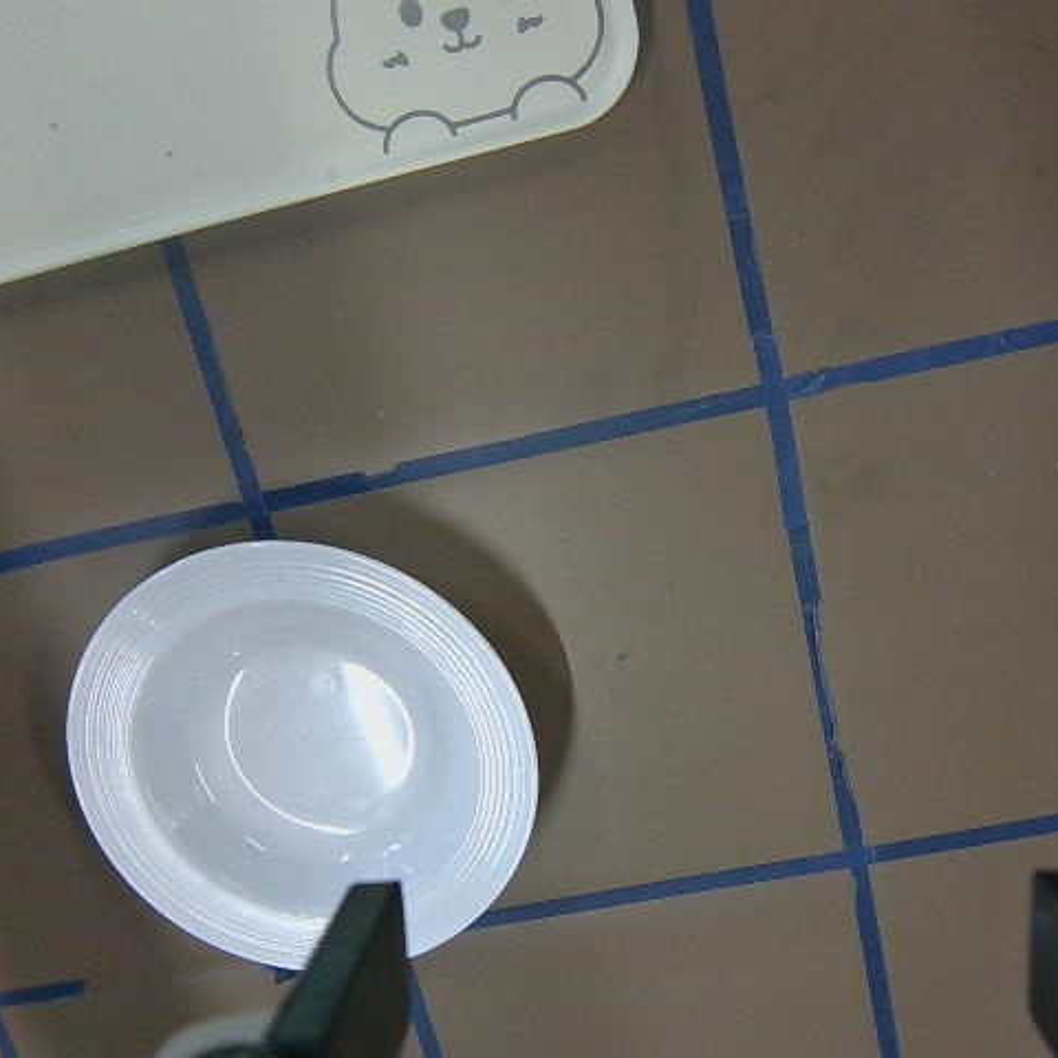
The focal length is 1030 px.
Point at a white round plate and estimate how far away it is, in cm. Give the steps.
Pixel: (294, 728)
Edge pixels: (73, 777), (526, 727)
Size in pixels = sqrt((526 - 73)^2 + (777 - 727)^2) = 456 px
Physical size: about 21.9 cm
Depth = focal length * physical size / size in pixels = 1030 * 21.9 / 456 = 49.5 cm
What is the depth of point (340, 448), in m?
0.47
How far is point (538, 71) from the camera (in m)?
0.42
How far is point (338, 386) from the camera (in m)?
0.46
